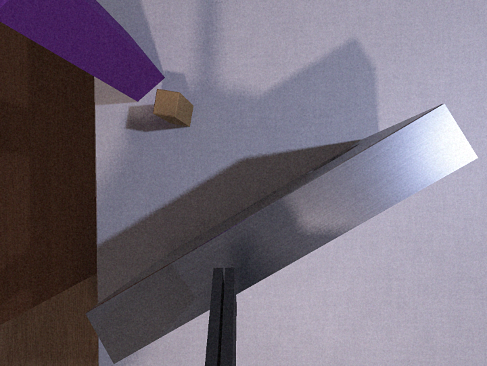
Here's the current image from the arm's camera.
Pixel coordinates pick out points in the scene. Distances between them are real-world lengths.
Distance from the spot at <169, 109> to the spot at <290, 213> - 5.9 inches
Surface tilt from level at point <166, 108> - 0 degrees
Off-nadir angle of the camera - 5 degrees
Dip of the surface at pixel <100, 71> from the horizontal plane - 90 degrees
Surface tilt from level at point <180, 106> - 89 degrees
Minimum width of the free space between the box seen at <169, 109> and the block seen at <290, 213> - 3.6 inches
